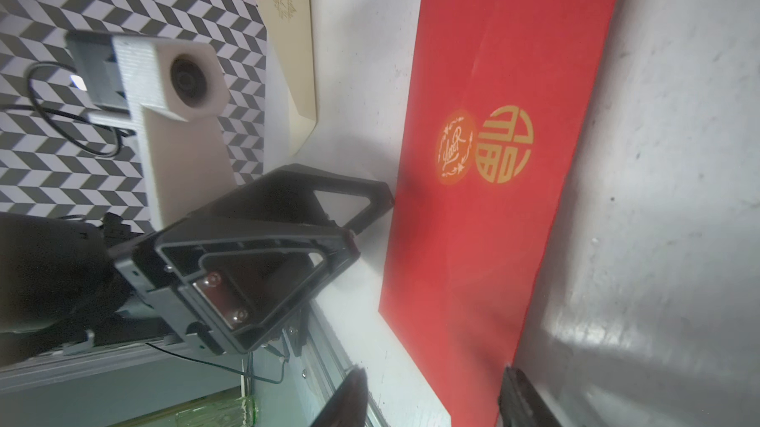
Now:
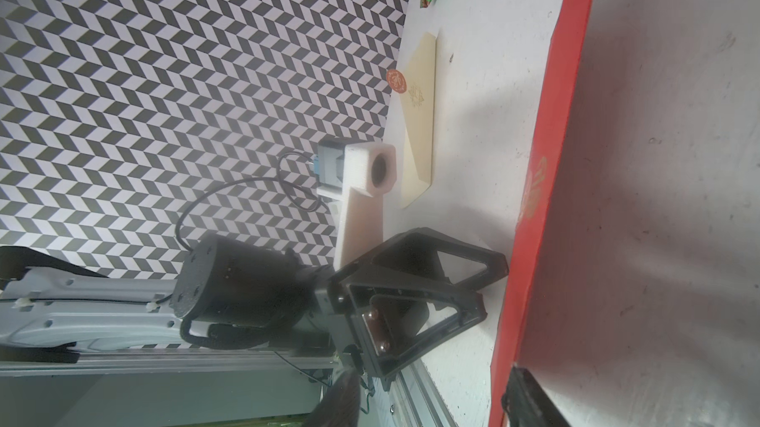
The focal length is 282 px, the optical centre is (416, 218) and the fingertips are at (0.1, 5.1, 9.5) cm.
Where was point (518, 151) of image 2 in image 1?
[397, 68]
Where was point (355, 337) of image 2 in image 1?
[194, 312]
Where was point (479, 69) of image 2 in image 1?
out of view
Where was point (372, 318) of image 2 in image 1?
[212, 286]
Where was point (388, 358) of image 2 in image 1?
[248, 328]
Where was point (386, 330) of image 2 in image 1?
[239, 296]
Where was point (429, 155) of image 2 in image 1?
[311, 85]
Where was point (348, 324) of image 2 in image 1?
[179, 299]
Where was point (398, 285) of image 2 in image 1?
[236, 237]
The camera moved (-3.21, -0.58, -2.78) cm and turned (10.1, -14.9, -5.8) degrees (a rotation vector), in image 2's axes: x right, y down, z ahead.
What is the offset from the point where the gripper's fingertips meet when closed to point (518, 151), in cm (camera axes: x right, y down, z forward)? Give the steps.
Match in image 1: (397, 68)
Lens distortion: small
Corrected for the turn = (397, 68) rotated by (-10.1, 14.9, 5.8) degrees = (482, 127)
Shift in x = 482 − 518 = -36 px
Pixels from centre = 482 − 416 = 66 px
Depth = (focal length × move right − pixels from centre × move ahead) ÷ shift = (282 × (-3.21) − 66 × (-2.78)) ÷ (-36) = (-905.22 − (-183.48)) ÷ (-36) = -721.74 ÷ (-36) = 20.0 cm
Right of the camera ≈ 7.2 cm
Down from the camera ≈ -4.5 cm
Offset = (right, down, depth) − fingertips = (7.2, -4.5, 20.0) − (0.1, 5.1, 9.5) = (7.1, -9.6, 10.5) cm
If I closed now, would that point be between the fingertips? no
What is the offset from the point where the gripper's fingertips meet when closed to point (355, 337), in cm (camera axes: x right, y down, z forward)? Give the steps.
Match in image 1: (194, 312)
Lens distortion: small
Corrected for the turn = (194, 312) rotated by (-10.1, 14.9, 5.8) degrees = (275, 333)
Shift in x = 275 − 355 = -80 px
Pixels from centre = 275 − 416 = -141 px
Depth = (focal length × move right − pixels from centre × move ahead) ÷ shift = (282 × (-3.21) − (-141) × (-2.78)) ÷ (-80) = (-905.22 − 391.98) ÷ (-80) = -1297.2 ÷ (-80) = 16.2 cm
Right of the camera ≈ -3.5 cm
Down from the camera ≈ 6.4 cm
Offset = (right, down, depth) − fingertips = (-3.5, 6.4, 16.2) − (0.1, 5.1, 9.5) = (-3.6, 1.3, 6.7) cm
If I closed now, would that point be between the fingertips? no
